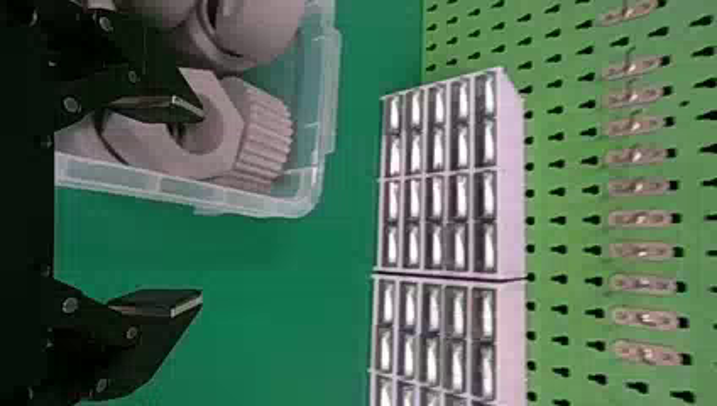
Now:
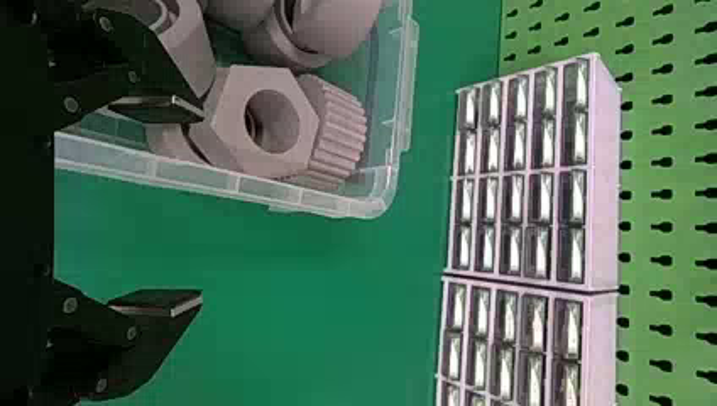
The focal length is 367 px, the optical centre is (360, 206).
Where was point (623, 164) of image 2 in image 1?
[527, 166]
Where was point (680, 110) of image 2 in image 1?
[569, 119]
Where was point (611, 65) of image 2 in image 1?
[514, 78]
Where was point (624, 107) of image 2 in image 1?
[527, 115]
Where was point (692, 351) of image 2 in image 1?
[583, 325]
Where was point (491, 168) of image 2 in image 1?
[414, 170]
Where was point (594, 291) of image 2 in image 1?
[505, 279]
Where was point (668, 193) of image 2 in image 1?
[562, 191]
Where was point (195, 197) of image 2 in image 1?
[111, 200]
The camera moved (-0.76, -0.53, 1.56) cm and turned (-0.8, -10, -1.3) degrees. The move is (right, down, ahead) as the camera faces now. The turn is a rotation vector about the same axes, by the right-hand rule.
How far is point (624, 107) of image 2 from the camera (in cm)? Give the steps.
Same point in image 1: (527, 115)
Lens distortion: small
Without the rotation = (527, 115) rotated by (0.8, 10, 1.3) degrees = (615, 105)
Disparity in x = 615 - 624 = -9 px, too small to triangulate
Estimated depth ~ 60.6 cm
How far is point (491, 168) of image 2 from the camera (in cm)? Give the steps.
Same point in image 1: (414, 170)
Lens distortion: small
Without the rotation = (414, 170) rotated by (0.8, 10, 1.3) degrees = (483, 165)
Disparity in x = 483 - 491 = -8 px, too small to triangulate
Estimated depth ~ 59.1 cm
